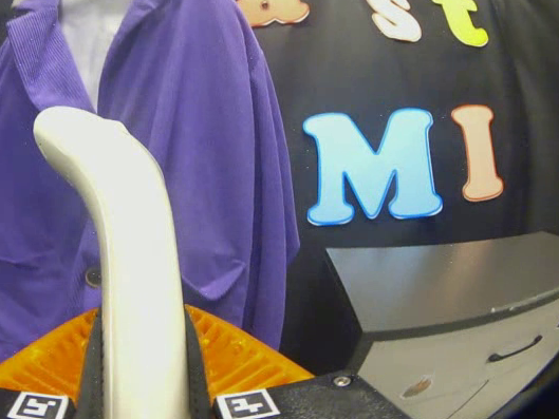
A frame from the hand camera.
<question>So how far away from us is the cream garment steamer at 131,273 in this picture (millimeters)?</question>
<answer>Approx. 110mm.</answer>
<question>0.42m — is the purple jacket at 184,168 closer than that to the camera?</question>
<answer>Yes.</answer>
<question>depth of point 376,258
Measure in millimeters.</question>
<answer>Approx. 546mm.</answer>
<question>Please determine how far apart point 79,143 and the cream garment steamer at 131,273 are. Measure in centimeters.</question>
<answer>Approx. 7.6cm.</answer>
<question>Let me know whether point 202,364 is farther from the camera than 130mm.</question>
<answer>No.</answer>
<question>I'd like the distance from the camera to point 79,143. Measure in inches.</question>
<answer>Approx. 5.3in.</answer>
